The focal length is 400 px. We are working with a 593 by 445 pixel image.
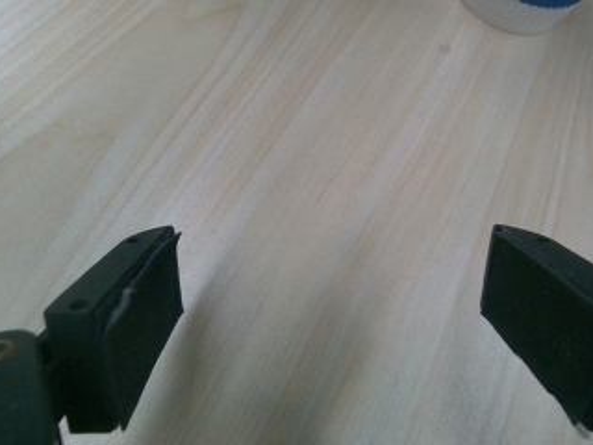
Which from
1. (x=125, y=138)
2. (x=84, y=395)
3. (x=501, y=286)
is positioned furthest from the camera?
(x=125, y=138)

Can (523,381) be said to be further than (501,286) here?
Yes

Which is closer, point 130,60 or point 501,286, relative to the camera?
point 501,286

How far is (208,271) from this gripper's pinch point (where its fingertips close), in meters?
0.040

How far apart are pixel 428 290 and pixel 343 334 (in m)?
0.034

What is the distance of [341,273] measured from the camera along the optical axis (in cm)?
13.3

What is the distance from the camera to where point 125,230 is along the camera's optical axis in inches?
5.01

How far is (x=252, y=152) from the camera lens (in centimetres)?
14.6

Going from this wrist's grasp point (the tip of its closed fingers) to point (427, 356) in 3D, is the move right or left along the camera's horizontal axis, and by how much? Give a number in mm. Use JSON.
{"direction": "right", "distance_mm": 32}

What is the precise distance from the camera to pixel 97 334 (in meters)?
0.062

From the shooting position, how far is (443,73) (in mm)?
176

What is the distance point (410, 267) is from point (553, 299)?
64 mm

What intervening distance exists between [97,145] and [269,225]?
65 mm

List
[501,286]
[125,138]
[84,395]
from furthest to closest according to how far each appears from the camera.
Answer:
[125,138]
[501,286]
[84,395]

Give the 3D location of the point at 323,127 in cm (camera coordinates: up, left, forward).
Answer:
(3.7, -1.0, 15.5)

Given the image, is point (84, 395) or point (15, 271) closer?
point (84, 395)

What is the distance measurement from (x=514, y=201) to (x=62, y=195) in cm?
16.2

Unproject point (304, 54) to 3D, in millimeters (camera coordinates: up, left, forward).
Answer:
(70, -3, 168)

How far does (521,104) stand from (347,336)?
131 millimetres

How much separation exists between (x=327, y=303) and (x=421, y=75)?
11.0 cm

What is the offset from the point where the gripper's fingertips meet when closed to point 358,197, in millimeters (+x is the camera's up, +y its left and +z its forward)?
(17, -14, 32)

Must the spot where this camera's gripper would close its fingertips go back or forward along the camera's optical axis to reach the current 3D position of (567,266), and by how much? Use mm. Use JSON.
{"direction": "back", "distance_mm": 38}

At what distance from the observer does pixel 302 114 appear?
6.14 inches

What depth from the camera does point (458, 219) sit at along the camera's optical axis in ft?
0.487

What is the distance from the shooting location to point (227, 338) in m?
0.120

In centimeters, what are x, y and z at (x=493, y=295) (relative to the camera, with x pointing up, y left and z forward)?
(-1.7, -4.6, 9.3)

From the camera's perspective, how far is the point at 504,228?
0.298 ft
